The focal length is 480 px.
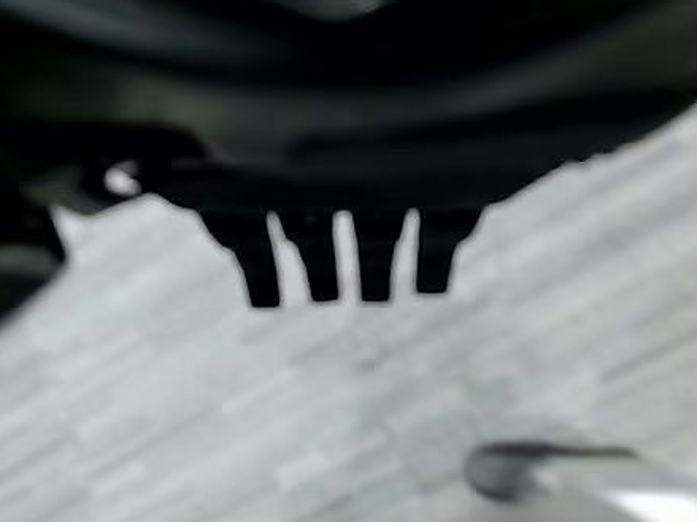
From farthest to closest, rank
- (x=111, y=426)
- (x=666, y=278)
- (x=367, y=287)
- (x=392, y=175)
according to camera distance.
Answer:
(x=111, y=426) → (x=666, y=278) → (x=367, y=287) → (x=392, y=175)

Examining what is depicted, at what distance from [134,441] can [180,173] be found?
76.8 cm

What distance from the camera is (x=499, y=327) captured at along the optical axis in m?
0.594

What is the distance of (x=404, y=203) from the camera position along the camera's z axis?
0.080m

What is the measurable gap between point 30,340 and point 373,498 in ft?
2.122

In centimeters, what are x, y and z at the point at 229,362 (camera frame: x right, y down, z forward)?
(-17.4, 14.9, 69.6)

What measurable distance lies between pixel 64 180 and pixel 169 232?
29.39 inches

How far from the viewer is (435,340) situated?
2.009 ft

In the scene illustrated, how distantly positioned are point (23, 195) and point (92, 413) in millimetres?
810

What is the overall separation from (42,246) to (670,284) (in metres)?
0.636

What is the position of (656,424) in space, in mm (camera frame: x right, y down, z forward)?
(349, 185, 513)

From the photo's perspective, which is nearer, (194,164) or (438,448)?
(194,164)

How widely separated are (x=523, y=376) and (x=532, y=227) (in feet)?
0.626

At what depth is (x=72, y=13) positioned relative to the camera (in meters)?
0.047

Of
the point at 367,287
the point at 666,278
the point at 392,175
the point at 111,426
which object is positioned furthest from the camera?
the point at 111,426

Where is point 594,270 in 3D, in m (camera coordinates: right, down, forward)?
(0.303, 0.012, 0.576)

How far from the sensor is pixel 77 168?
6.9cm

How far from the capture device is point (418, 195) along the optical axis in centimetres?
7.6

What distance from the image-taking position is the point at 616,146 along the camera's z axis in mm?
62

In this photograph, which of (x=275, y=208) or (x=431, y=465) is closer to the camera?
(x=275, y=208)

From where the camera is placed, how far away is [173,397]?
2.342 ft

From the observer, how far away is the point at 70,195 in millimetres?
74

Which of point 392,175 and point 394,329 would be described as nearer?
point 392,175
